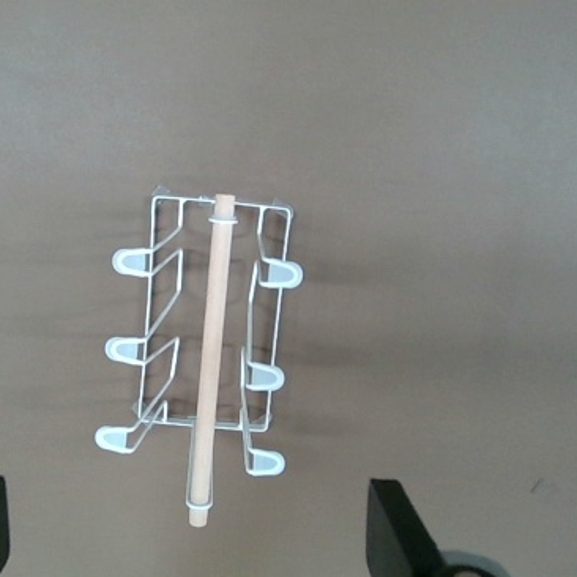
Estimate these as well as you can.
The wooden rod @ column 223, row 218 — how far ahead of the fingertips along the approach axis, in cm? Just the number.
26.0

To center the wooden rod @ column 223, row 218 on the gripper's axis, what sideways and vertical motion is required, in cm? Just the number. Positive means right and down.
(0.8, -8.5)

